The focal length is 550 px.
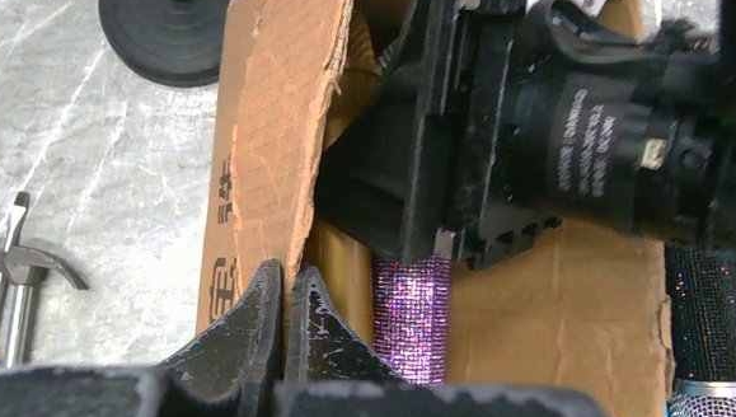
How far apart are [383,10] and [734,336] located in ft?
0.86

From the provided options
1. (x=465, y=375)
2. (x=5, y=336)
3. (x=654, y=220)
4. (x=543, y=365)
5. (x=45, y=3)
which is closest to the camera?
(x=654, y=220)

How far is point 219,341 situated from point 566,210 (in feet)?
0.43

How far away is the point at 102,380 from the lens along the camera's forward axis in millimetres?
33

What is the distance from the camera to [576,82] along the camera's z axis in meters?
0.17

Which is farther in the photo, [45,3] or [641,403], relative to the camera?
[45,3]

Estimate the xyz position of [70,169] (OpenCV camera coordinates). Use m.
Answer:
(-0.185, -0.024, 0.324)

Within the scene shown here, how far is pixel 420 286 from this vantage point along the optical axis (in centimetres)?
25.5

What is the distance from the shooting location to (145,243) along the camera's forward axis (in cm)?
32.4

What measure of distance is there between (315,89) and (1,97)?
29.1 centimetres

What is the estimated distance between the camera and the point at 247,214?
0.17m

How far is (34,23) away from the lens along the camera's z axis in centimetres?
33.6

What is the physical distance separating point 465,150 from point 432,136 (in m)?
0.01

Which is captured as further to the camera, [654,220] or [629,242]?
[629,242]

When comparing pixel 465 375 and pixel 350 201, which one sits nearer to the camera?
pixel 350 201

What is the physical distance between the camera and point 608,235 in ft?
0.73

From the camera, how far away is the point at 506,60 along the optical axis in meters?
0.17

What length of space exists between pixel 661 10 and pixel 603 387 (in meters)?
0.29

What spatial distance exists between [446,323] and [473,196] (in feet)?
0.33

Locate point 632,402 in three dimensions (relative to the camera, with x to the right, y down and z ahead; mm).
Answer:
(97, 72, 211)

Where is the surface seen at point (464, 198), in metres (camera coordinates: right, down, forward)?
(0.031, -0.003, 0.184)

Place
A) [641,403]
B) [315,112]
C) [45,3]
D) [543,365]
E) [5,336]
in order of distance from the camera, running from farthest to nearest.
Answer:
[45,3], [5,336], [543,365], [641,403], [315,112]

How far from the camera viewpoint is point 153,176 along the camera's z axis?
1.085 feet
